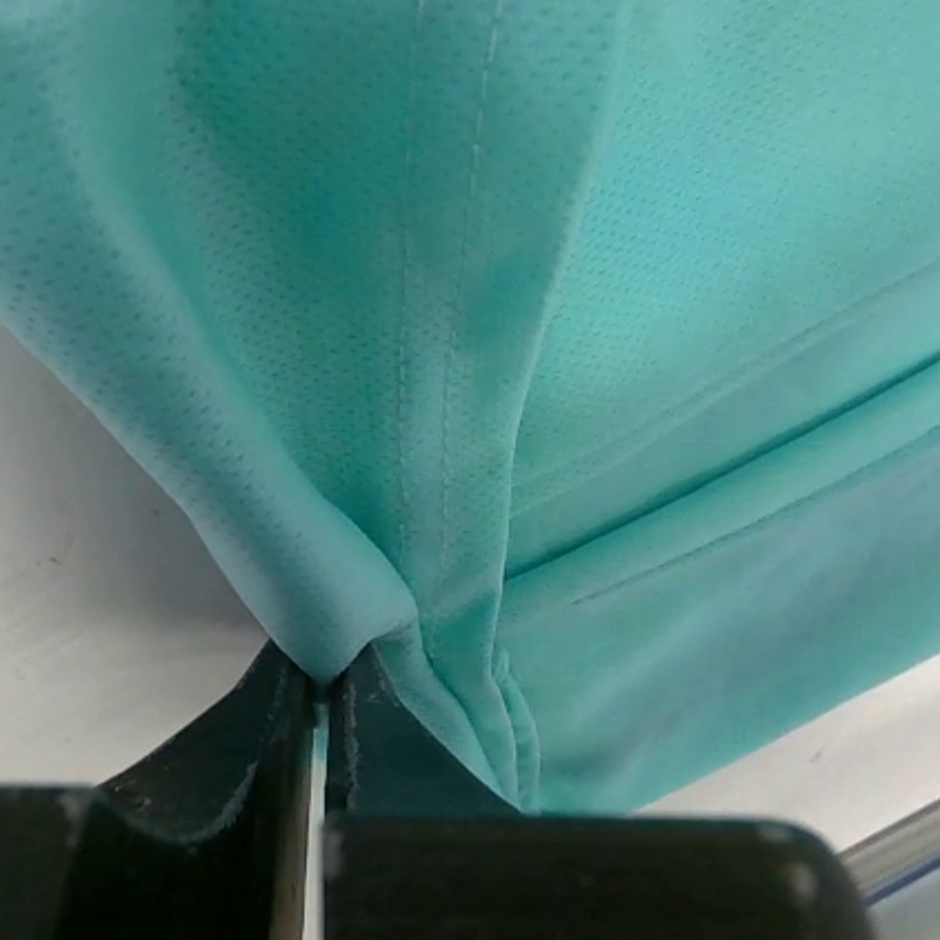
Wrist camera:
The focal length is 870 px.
**Question:** How far in front of the tool tip does the fabric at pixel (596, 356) sit along the gripper's axis, ignoring sideways offset, in centimetres?
**Answer:** 1.9 cm

**Question:** From the wrist camera view, is the fabric on the gripper's left side? Reply YES or NO.
**Answer:** NO

